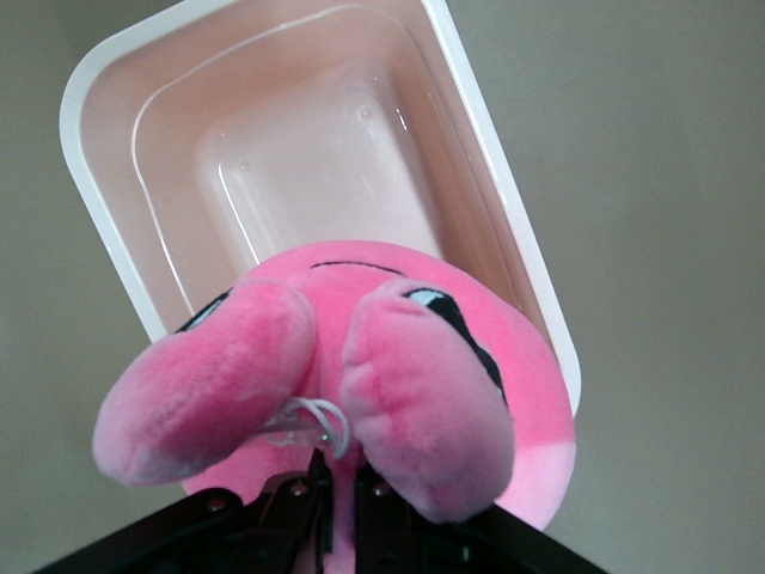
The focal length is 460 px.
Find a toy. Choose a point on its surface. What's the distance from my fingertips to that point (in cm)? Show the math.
Where the fingertips would meet: at (355, 457), depth ≈ 16.4 cm
Toy: at (362, 349), depth ≈ 11.0 cm
Ahead = object depth − fingertip depth = 11.0 − 16.4 = -5.4 cm
Right of the fingertips ≈ 0.5 cm
Down from the fingertips ≈ -4.5 cm
Distance = √(ahead² + right² + down²) = √((-5.4)² + 0.5² + (-4.5)²) = 7.0 cm
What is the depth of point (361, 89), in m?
0.389
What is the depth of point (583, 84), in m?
0.391
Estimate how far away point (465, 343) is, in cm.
11.4
